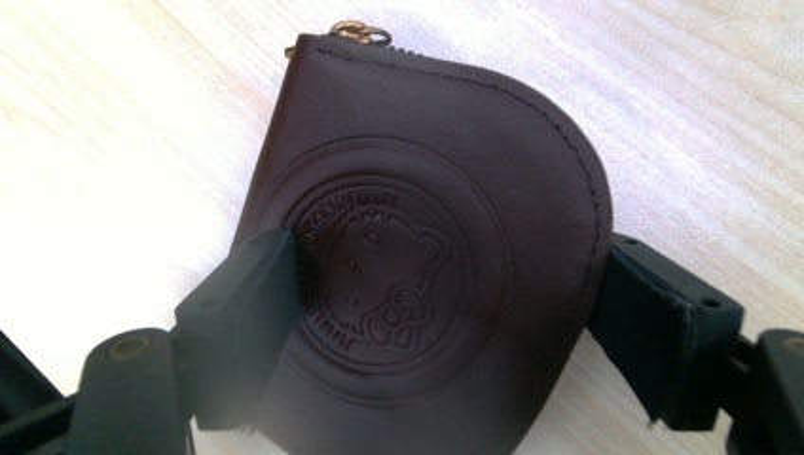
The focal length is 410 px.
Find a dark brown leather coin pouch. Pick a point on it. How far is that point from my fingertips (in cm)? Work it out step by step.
Where the fingertips would meet: pixel (433, 258), depth: about 11.2 cm
Dark brown leather coin pouch: pixel (431, 177), depth: about 8.8 cm
Forward = object depth - fingertip depth = 8.8 - 11.2 = -2.4 cm
Right of the fingertips: about -0.2 cm
Down from the fingertips: about -1.9 cm
Total distance = sqrt(forward^2 + right^2 + down^2) = sqrt((-2.4)^2 + (-0.2)^2 + (-1.9)^2) = 3.1 cm
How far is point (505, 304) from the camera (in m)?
0.09
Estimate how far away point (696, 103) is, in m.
0.10
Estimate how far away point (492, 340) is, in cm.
9.1
